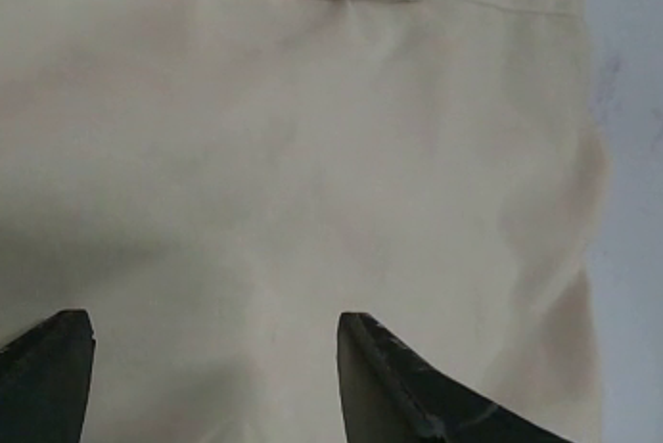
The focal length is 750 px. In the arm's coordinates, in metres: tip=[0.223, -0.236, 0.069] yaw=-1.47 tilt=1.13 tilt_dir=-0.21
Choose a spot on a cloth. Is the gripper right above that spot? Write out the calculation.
Cloth: at (204, 62)
Where the gripper would land: (158, 333)
Offset right in the picture ≈ 0.011 m
Offset up in the picture ≈ 0.068 m
Picture right, in the arm's axes = (cos(yaw), sin(yaw)) = (cos(-1.47), sin(-1.47)) = (0.101, -0.995)
Picture up, in the arm's axes = (-sin(yaw), cos(yaw)) = (0.995, 0.101)
Move = offset right × picture right + offset up × picture up = 0.011 × (0.101, -0.995) + 0.068 × (0.995, 0.101) = (0.069, -0.004) m
New position = tip + move = (0.223, -0.236) + (0.069, -0.004) = (0.292, -0.240) m
Distance to move = √(0.069² + (-0.004)²) = 0.069 m
Lined up (within 0.02 m)? 0.069 ≥ 0.02, so no
